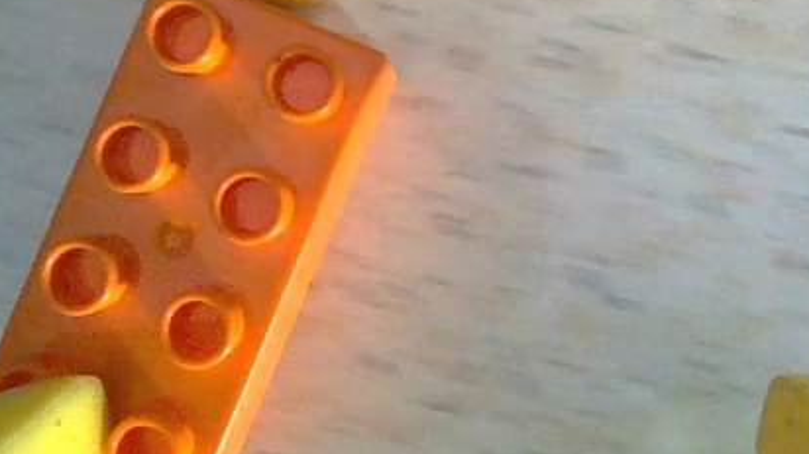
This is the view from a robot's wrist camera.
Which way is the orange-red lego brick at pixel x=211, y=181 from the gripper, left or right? For the orange-red lego brick at pixel x=211, y=181, it's left.
